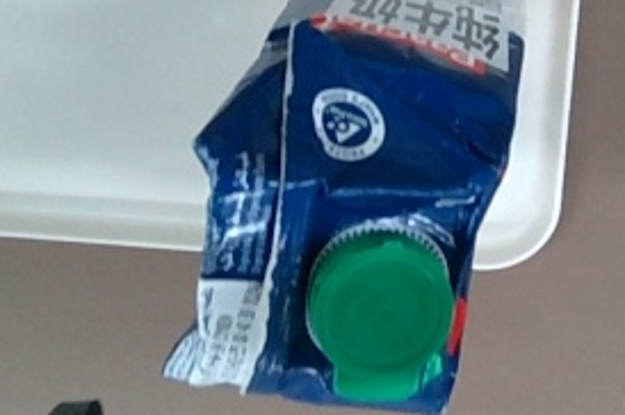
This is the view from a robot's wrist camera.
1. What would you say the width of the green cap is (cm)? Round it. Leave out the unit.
3
